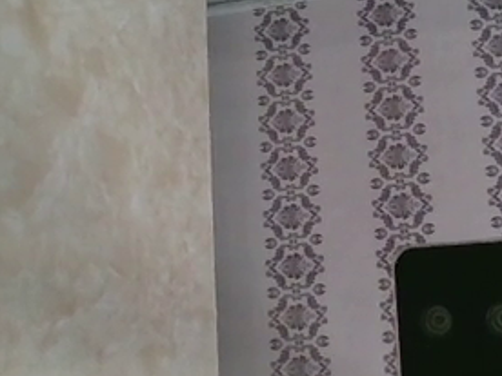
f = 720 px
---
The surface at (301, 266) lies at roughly 84 cm from the camera.
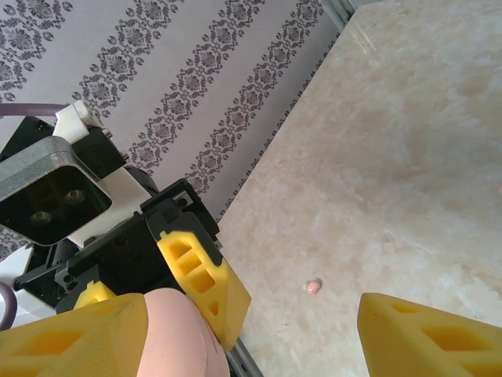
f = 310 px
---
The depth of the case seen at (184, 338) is 12 cm.
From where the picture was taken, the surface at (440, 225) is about 37 cm away.
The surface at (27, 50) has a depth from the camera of 51 cm.
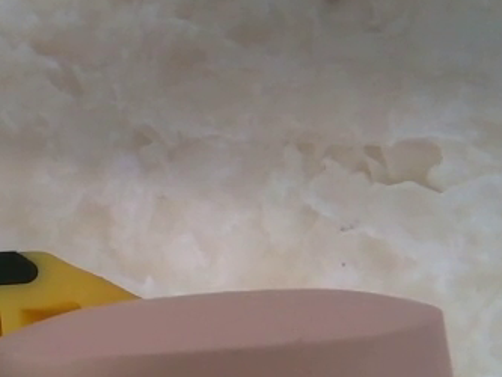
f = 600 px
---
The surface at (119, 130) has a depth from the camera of 36 cm.
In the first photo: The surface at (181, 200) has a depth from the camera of 73 cm.
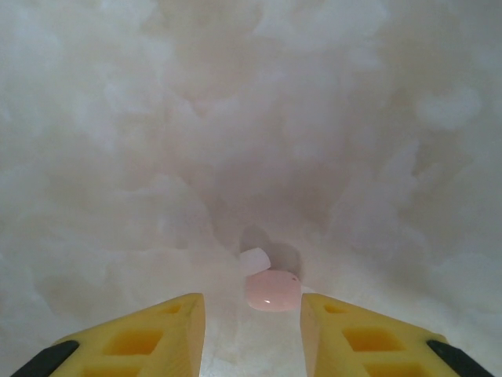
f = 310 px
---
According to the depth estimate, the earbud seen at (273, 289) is 12 cm from the camera.
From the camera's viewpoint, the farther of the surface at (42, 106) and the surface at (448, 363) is the surface at (42, 106).
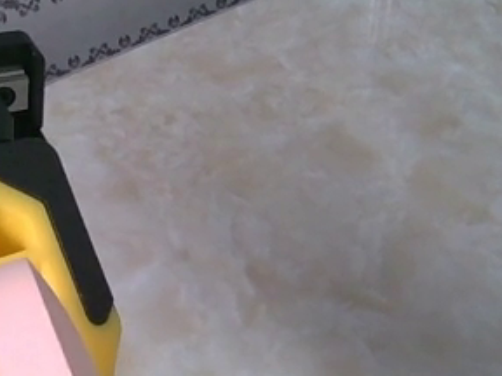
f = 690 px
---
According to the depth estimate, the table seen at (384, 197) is 53 cm from the camera.
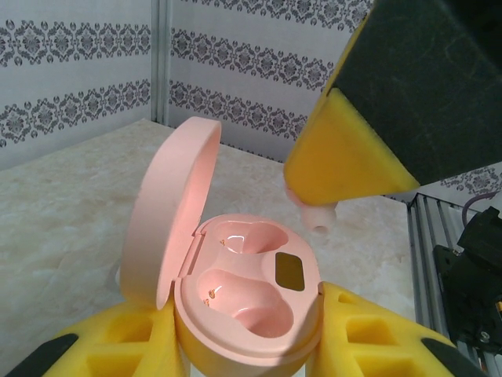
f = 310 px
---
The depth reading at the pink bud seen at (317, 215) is 11 cm.
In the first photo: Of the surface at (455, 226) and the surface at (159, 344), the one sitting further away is the surface at (455, 226).
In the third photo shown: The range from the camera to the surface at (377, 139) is 34 cm.
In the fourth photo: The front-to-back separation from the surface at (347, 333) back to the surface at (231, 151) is 5 cm.
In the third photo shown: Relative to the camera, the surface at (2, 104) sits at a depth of 37 cm.
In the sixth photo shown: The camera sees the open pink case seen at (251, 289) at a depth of 8 cm.
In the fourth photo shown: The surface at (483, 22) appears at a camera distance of 12 cm.
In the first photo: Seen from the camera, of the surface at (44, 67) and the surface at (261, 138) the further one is the surface at (261, 138).
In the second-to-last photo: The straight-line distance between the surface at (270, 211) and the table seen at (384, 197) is 9 cm.
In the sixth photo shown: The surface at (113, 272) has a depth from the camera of 39 cm.
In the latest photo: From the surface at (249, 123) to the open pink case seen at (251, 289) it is 77 cm.
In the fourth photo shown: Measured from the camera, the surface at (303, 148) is 12 cm away.
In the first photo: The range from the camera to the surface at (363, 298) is 81 cm.
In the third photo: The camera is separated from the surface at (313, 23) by 35 cm.
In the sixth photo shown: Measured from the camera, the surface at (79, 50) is 63 cm away.
